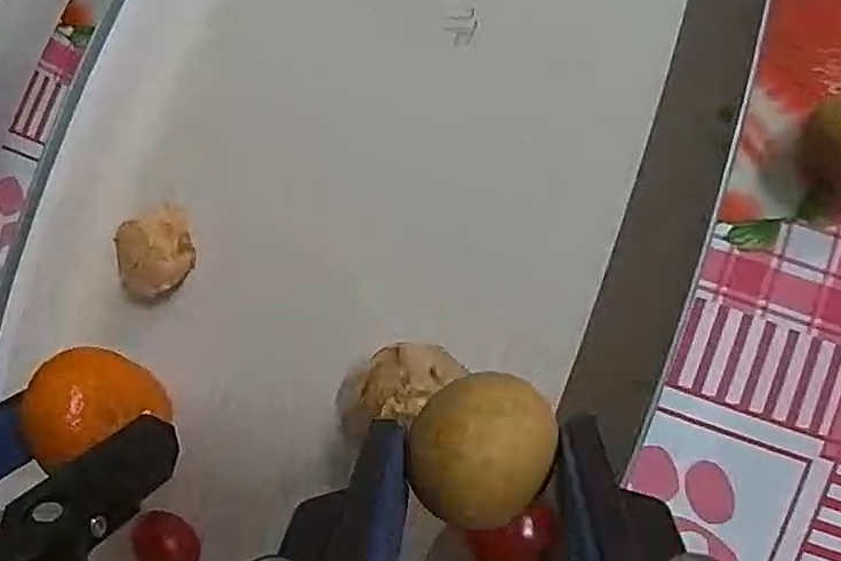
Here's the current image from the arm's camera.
Q: Using a heat-style depth colormap where near is light and far is dark, would the round tan-yellow fruit at (485, 435) or the small red tomato at (517, 550) be the lighter patch? Answer the round tan-yellow fruit at (485, 435) or the small red tomato at (517, 550).
A: The round tan-yellow fruit.
Q: Treated as a south-up map, would the small red tomato at (517, 550) lie to the north of the round tan-yellow fruit at (485, 435)?
A: Yes.
